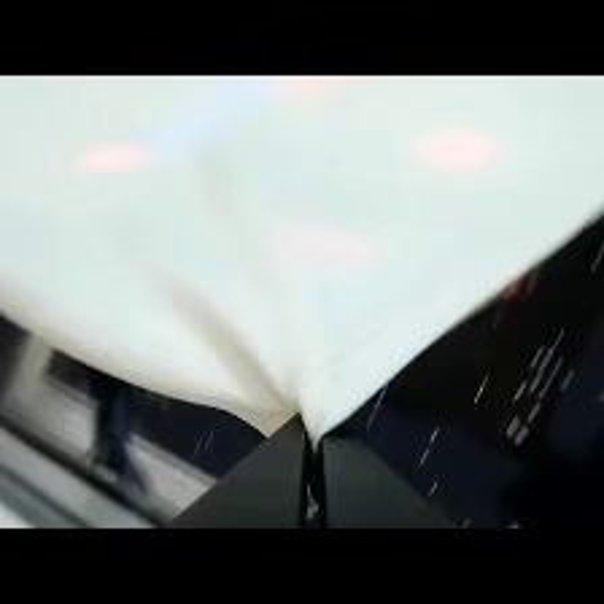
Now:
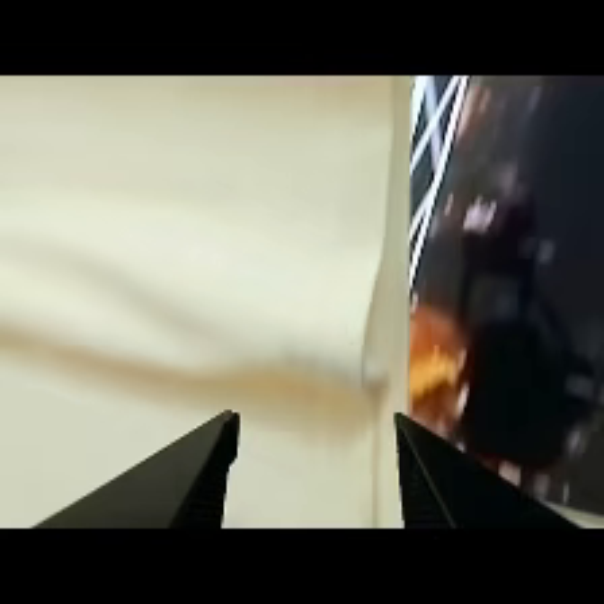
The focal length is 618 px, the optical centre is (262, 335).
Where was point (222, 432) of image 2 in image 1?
on the gripper
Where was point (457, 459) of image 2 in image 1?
on the gripper
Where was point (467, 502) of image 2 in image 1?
on the gripper
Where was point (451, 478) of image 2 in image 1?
on the gripper
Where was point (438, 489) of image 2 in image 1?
on the gripper
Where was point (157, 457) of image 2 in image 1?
on the gripper
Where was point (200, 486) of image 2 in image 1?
on the gripper
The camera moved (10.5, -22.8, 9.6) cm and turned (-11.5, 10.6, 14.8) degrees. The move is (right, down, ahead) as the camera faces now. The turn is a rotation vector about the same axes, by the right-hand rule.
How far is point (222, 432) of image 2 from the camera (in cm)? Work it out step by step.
Match in image 1: it moves with the camera, so can't triangulate
Depth by eye: about 14.9 cm
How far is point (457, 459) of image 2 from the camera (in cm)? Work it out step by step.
Match in image 1: it moves with the camera, so can't triangulate
Depth by eye: about 13.3 cm
